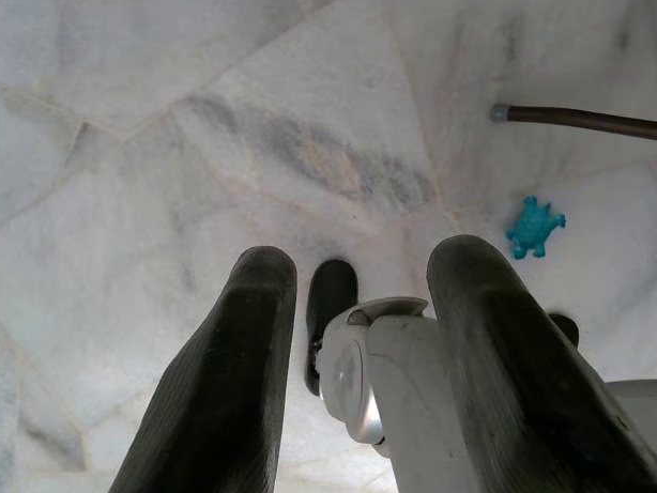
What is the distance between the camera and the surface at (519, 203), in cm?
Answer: 63.9 centimeters
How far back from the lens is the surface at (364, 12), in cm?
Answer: 62.8 centimeters
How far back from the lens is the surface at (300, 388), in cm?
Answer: 64.4 centimeters
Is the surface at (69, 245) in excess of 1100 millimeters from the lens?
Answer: no
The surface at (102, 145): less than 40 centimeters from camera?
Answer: no
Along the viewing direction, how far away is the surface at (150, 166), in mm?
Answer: 631 millimeters
